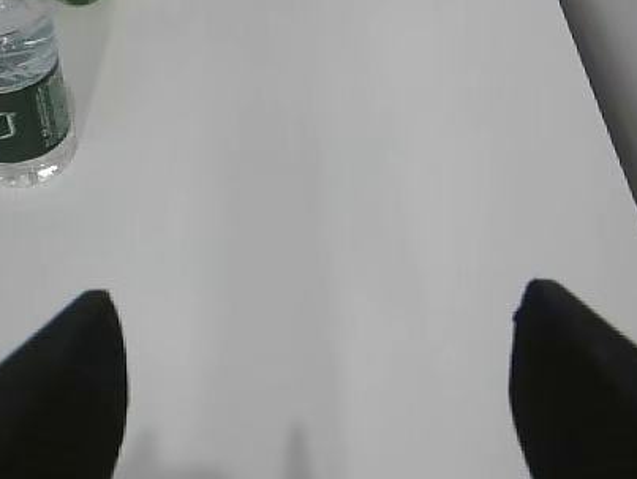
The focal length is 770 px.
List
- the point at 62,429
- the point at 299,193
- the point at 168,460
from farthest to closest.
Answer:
the point at 299,193 → the point at 168,460 → the point at 62,429

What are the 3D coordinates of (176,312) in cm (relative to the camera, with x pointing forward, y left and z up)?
(39.8, 7.2, -3.7)

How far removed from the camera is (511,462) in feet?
1.208

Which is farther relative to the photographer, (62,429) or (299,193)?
(299,193)

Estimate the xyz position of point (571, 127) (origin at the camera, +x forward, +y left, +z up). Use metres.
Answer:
(0.500, -0.165, 0.073)

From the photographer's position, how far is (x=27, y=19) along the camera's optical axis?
361 mm

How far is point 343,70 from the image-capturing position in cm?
51.3

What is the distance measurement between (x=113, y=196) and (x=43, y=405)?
0.359m

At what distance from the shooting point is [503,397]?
15.23 inches

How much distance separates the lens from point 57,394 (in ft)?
0.309

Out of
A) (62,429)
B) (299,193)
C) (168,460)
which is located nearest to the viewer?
(62,429)

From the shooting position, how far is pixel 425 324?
1.334ft

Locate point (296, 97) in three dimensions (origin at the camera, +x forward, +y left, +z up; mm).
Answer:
(494, 14, 92)

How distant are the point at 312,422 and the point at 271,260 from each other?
93mm

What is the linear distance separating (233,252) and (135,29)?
19.4 cm

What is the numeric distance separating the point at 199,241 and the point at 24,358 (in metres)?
0.329

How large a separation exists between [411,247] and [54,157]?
20.4 cm

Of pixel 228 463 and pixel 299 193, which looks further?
pixel 299 193

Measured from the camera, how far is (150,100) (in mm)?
482

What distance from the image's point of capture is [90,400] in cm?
10.5

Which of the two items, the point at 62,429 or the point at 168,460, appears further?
the point at 168,460

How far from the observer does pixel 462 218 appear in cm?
44.9

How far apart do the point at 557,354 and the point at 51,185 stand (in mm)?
382
